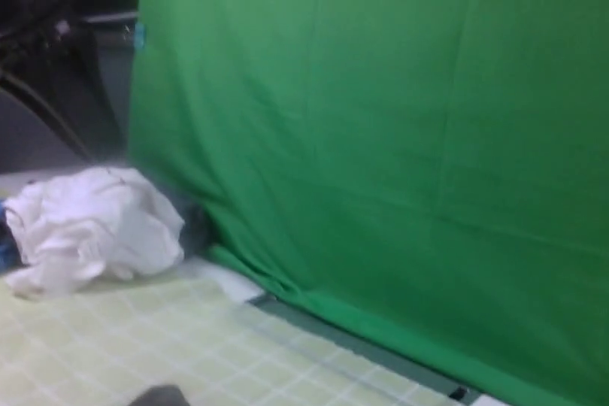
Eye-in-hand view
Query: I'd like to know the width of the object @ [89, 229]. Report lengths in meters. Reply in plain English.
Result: Just about 0.191 m.
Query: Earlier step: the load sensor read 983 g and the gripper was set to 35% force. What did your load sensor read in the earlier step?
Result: It read 983 g.
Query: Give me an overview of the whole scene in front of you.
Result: A large green sheet hangs across most of the view, behind a pale surface marked with a white grid. A crumpled white cloth sits on the left with something dark beside it. The upper left corner is dark and blurry, and a small dark shape pokes in at the bottom edge.
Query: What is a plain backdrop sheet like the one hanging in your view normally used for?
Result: It is normally used to give a plain, uniform background for filming or photography.
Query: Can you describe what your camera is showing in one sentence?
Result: A crumpled white cloth lies on a pale yellow-green surface with a white grid pattern, beside a large hanging green sheet.
